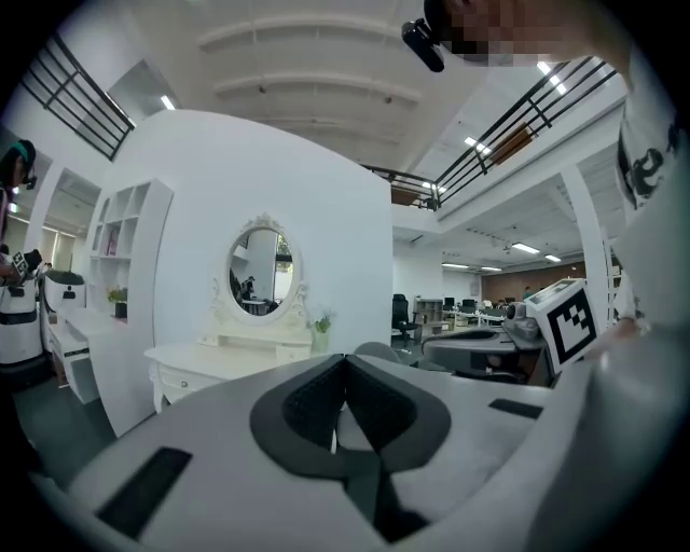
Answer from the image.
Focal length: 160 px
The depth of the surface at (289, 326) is 36.7 inches.
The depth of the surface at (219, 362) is 26.7 inches.
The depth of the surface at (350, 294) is 41.4 inches.
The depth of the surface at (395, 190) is 128.5 inches.
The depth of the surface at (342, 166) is 45.5 inches.
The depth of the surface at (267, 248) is 40.1 inches.
